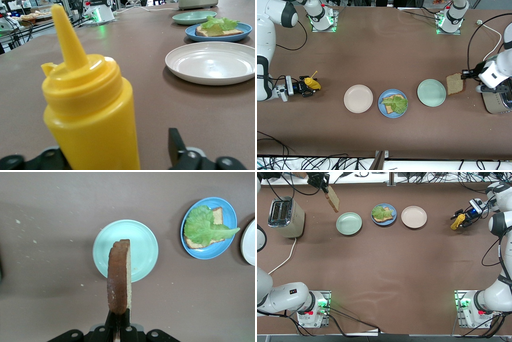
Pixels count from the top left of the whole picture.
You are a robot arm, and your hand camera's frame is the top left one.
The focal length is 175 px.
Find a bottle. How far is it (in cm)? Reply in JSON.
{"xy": [90, 114], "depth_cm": 8.2}
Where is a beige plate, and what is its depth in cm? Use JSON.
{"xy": [216, 63], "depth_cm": 38.9}
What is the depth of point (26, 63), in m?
0.584
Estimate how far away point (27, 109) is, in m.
0.329
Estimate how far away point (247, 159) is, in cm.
18.6
